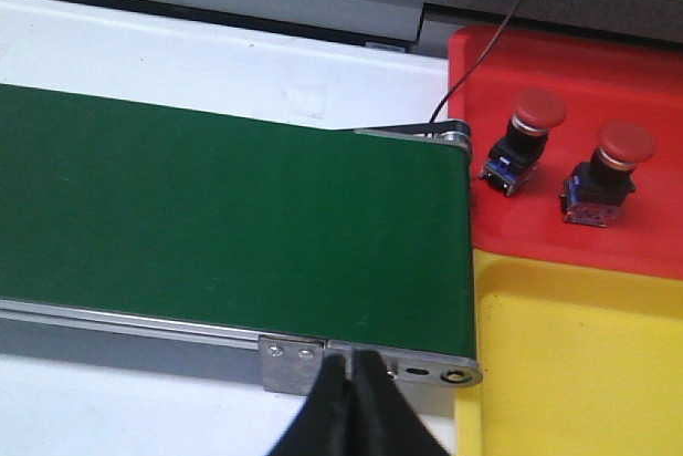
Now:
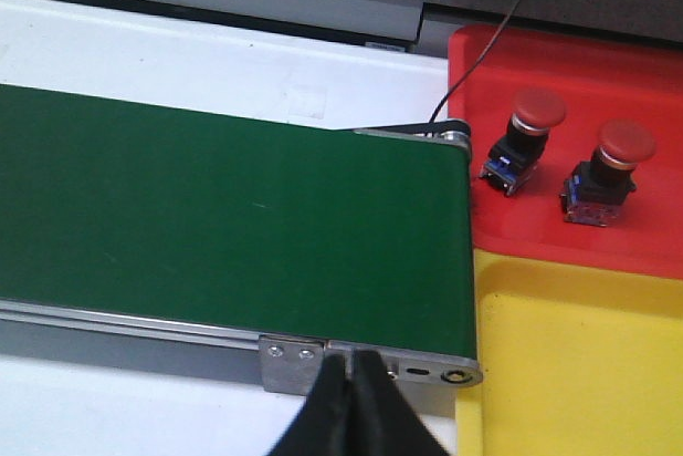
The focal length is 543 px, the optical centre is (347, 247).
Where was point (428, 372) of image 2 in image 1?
[427, 372]
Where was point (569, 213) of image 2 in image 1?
[569, 213]
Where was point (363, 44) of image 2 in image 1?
[363, 45]
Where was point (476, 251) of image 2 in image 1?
[476, 252]
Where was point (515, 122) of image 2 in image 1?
[515, 122]
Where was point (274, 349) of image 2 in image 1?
[274, 348]
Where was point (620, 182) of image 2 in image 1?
[620, 182]
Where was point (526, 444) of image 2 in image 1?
[525, 444]
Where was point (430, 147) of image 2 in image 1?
[430, 148]
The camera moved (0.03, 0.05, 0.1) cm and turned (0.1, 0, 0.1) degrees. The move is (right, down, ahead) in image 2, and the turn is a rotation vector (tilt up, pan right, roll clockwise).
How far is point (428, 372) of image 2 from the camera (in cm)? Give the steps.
In image 1: (427, 372)
Lens distortion: small
With the camera's turn undone = (427, 372) rotated by (-0.1, 0, -0.1) degrees = (427, 373)
Shift in x = 427 − 428 = -1 px, too small to triangulate
Depth by eye ≈ 27.6 cm
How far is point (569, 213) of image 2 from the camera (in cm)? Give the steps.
In image 1: (569, 213)
Lens distortion: small
With the camera's turn undone = (569, 213) rotated by (-0.1, 0, -0.1) degrees = (569, 214)
Shift in y = 214 − 213 = 1 px, too small to triangulate
Depth by eye ≈ 40.7 cm
